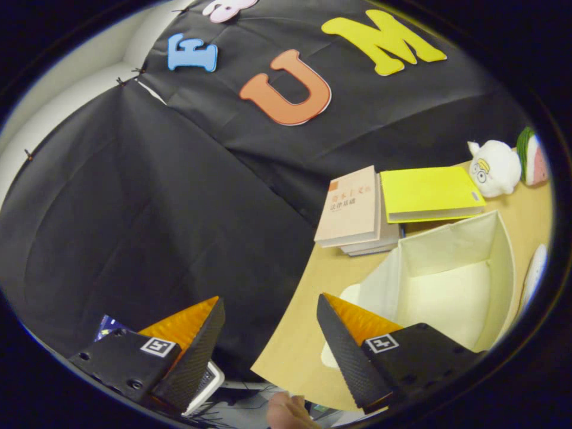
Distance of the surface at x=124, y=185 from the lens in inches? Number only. 22.3
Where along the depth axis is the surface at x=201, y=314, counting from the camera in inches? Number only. 4.0
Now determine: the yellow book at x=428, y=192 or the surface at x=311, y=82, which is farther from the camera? surface at x=311, y=82
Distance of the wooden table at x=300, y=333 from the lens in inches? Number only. 16.3
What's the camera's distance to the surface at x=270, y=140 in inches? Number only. 28.7
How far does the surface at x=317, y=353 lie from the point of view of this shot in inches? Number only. 13.2
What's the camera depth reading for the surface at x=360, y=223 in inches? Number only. 17.1
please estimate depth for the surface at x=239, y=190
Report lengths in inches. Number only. 33.3
